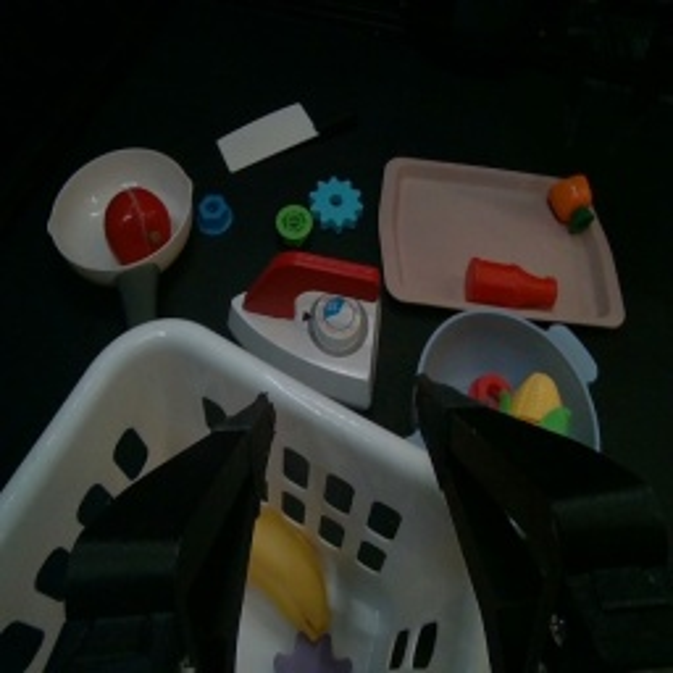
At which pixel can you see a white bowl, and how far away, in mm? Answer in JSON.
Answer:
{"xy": [116, 211], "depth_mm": 333}

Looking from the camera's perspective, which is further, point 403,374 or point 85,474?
point 403,374

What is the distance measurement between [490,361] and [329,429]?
168 mm

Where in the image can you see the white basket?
(148, 461)

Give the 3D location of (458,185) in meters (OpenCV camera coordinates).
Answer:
(0.120, -0.115, 0.407)

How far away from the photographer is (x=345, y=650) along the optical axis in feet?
0.75

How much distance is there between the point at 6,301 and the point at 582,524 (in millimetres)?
404

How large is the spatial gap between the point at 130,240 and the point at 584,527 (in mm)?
344

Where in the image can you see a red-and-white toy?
[316, 311]

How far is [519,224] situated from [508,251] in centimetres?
3.1

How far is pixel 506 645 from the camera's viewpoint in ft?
0.32

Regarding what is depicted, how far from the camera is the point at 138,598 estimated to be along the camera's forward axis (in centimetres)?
6.9

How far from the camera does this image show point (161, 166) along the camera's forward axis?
374mm

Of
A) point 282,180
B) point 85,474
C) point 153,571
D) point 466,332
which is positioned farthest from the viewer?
point 282,180

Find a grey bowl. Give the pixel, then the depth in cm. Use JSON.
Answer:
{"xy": [513, 369], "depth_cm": 30.2}

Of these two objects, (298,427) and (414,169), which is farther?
(414,169)

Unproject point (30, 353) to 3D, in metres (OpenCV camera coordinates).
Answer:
(-0.231, 0.008, 0.306)

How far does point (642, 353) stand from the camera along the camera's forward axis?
336 mm

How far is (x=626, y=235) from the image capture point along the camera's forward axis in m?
0.39

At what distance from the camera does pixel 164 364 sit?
7.90 inches

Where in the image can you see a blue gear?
(337, 201)

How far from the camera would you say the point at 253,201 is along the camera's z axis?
0.38 metres
